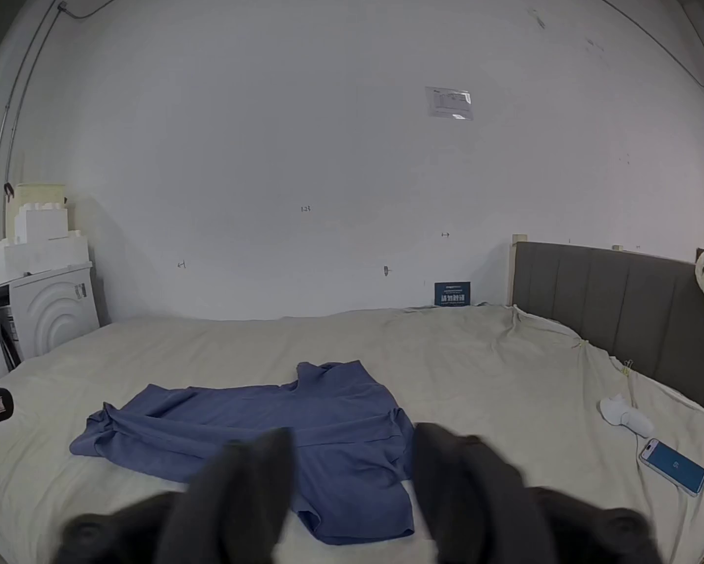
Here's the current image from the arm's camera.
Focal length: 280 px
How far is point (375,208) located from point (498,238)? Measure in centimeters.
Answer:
59.1 centimeters
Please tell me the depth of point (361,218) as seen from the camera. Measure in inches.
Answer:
46.4 inches
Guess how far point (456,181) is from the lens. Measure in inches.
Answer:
45.2 inches
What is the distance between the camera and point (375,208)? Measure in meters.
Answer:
1.171 meters
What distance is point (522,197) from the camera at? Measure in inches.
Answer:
45.3 inches
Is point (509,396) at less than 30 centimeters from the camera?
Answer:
no
